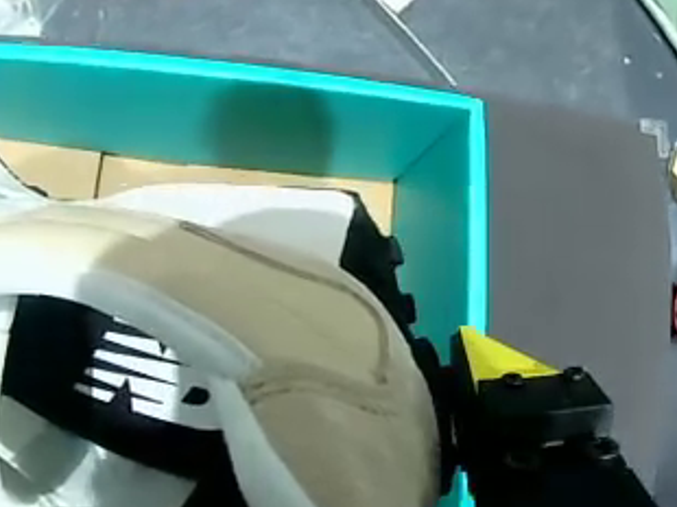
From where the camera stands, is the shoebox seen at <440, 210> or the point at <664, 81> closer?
shoebox seen at <440, 210>

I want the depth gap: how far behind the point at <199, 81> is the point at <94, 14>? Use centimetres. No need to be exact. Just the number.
86

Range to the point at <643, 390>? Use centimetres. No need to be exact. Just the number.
35

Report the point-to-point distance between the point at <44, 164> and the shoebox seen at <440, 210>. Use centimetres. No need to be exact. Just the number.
28

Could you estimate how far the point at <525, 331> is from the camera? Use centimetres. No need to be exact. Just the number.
34

